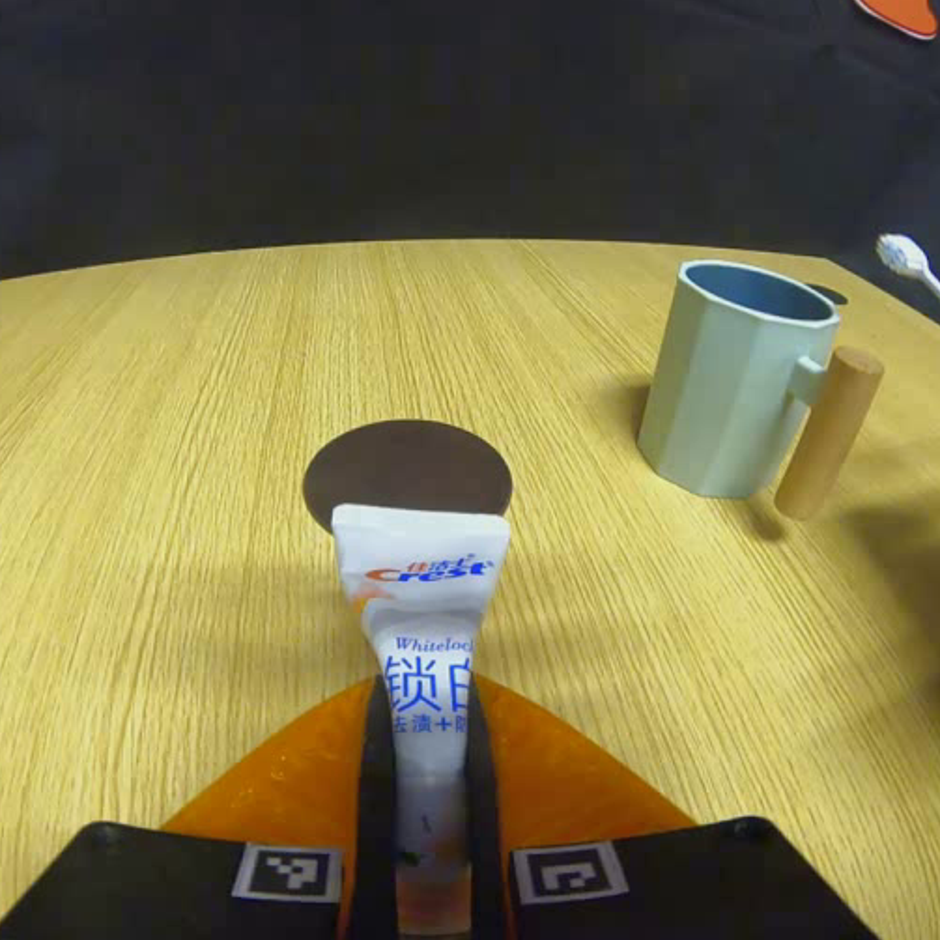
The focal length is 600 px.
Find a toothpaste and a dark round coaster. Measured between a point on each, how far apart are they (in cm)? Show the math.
Toothpaste: pixel (415, 555), depth ≈ 15.4 cm
Dark round coaster: pixel (408, 462), depth ≈ 27.5 cm
Gap across the image ≈ 2.2 cm
Depth gap = 27.5 − 15.4 = 12.1 cm
Total distance = √(gap across the image² + depth gap²) = √(2.2² + 12.1²) = 12.3 cm
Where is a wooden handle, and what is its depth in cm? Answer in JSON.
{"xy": [856, 369], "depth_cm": 16.4}
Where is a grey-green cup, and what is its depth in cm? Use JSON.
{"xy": [748, 341], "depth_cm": 20.0}
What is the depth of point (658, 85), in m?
0.439
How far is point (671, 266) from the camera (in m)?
0.521
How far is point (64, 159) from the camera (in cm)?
42.7
